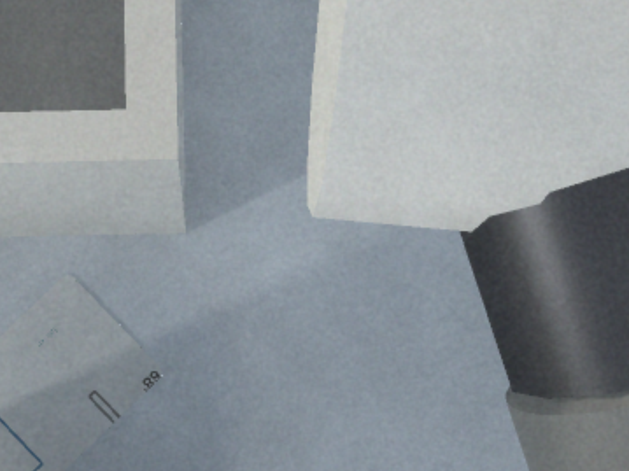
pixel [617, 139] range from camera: 29.6 cm
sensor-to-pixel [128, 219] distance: 54.2 cm
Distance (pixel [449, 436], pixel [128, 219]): 15.5 cm
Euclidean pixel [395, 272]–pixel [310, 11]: 10.7 cm
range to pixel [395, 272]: 60.9 cm
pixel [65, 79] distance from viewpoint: 60.3 cm
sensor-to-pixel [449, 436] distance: 60.5 cm
